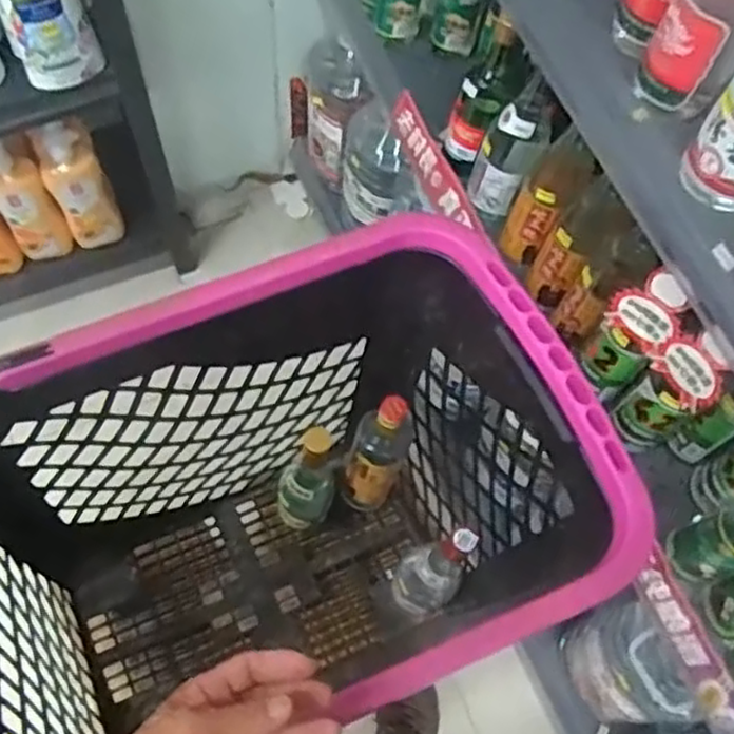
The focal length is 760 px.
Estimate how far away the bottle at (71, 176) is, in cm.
127.9
